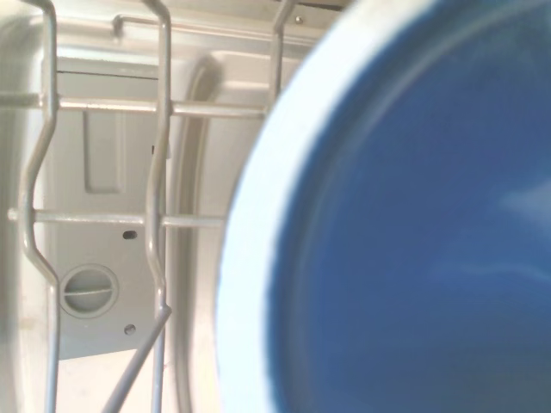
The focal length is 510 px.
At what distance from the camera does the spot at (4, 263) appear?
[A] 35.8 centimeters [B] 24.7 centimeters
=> [A] 35.8 centimeters
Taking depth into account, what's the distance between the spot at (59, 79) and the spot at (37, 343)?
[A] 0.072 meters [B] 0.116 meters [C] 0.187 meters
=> [C] 0.187 meters
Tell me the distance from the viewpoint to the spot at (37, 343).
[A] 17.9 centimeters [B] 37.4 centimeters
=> [B] 37.4 centimeters
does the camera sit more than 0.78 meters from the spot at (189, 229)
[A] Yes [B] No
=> [B] No
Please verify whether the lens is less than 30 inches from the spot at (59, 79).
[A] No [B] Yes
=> [B] Yes
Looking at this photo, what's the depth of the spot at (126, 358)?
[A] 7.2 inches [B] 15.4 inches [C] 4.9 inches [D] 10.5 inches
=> [B] 15.4 inches
